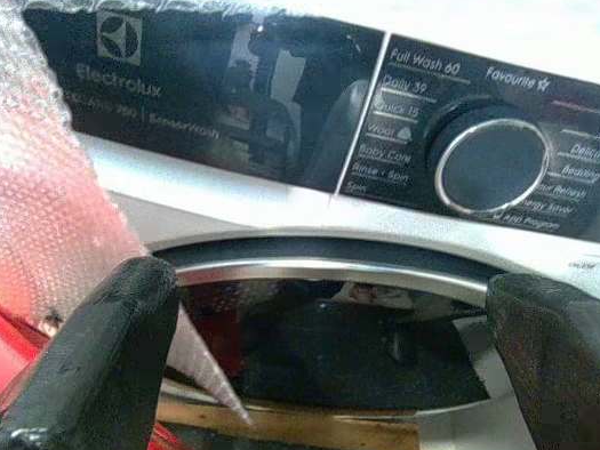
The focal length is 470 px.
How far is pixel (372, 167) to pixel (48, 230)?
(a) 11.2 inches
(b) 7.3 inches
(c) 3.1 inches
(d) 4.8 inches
(b) 7.3 inches

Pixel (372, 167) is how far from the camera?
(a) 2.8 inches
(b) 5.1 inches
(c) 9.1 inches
(c) 9.1 inches

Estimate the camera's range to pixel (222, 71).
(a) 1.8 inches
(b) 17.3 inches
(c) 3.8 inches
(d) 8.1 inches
(d) 8.1 inches

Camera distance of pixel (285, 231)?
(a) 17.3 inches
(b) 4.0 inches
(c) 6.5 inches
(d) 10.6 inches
(d) 10.6 inches

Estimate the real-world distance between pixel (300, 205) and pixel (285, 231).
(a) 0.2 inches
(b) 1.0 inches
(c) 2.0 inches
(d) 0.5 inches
(b) 1.0 inches

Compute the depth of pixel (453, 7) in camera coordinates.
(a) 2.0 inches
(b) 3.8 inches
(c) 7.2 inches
(c) 7.2 inches

